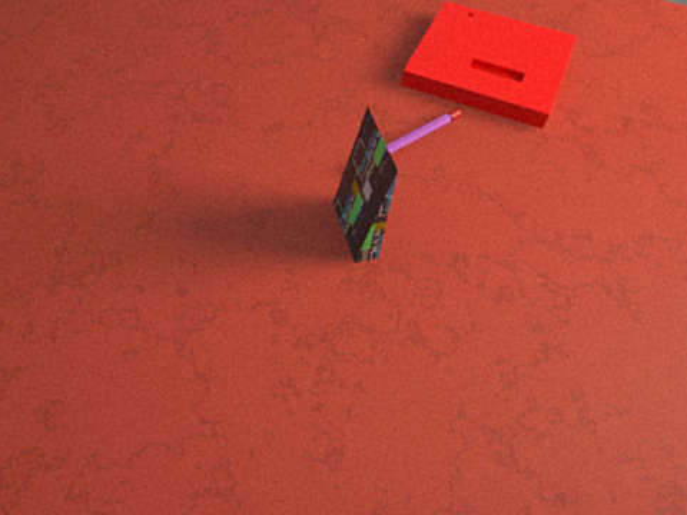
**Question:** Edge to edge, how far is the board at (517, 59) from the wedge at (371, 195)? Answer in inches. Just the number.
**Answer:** 5.8

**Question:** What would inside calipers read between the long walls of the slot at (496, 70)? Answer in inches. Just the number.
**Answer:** 0.6

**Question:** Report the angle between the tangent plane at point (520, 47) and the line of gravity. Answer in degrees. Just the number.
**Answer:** 90

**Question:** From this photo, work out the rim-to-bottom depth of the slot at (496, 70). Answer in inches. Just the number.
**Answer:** 0.3

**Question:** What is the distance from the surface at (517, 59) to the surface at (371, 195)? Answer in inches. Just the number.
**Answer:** 10.0

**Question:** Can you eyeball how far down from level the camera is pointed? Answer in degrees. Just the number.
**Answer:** 56

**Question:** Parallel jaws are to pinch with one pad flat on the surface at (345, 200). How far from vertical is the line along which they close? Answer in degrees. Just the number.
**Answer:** 79

